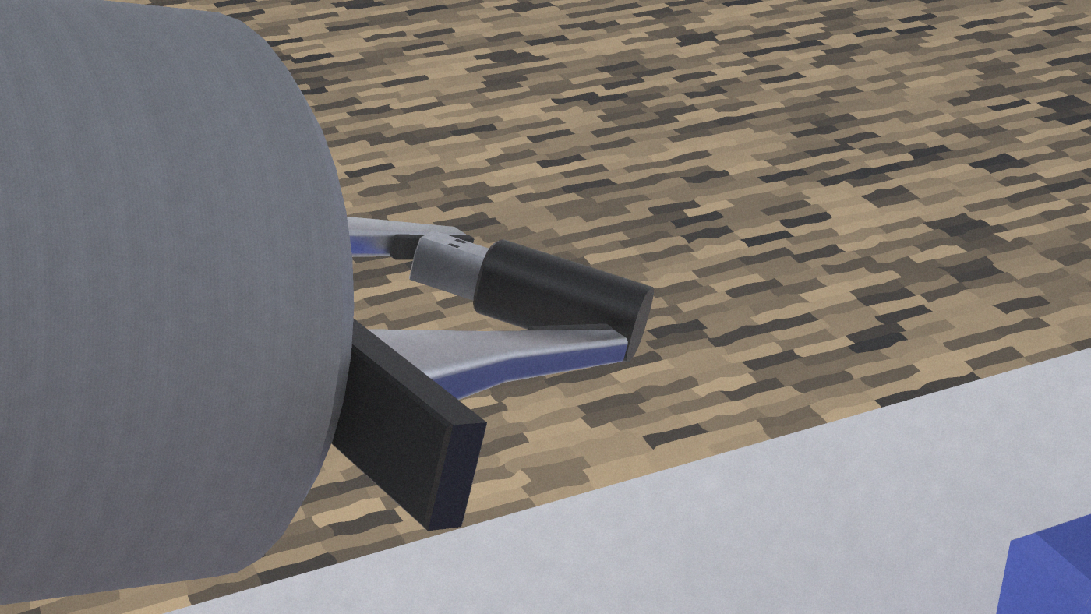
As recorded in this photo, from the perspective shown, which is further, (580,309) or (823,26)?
(823,26)

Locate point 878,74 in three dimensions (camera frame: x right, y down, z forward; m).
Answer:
(0.658, -0.459, 3.278)

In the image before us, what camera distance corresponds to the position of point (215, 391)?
19.6cm

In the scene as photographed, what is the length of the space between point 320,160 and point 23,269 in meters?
0.04

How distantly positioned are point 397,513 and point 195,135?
188.2 centimetres

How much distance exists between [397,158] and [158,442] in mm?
2750

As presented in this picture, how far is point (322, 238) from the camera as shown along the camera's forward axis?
204 mm

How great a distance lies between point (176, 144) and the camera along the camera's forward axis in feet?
0.64

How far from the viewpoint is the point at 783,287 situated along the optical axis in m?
2.55

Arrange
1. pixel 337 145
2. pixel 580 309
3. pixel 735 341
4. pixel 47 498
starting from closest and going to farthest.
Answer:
pixel 47 498 → pixel 580 309 → pixel 735 341 → pixel 337 145

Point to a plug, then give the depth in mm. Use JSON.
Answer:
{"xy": [532, 286], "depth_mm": 268}

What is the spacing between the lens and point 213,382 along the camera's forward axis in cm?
19.5

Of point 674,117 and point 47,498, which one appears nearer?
point 47,498

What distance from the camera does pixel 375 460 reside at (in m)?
0.21

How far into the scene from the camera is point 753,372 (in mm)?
2339

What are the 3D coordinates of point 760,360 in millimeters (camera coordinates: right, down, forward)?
(306, 76, 2367)

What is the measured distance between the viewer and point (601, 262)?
260.8 centimetres

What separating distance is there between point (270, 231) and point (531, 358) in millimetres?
54
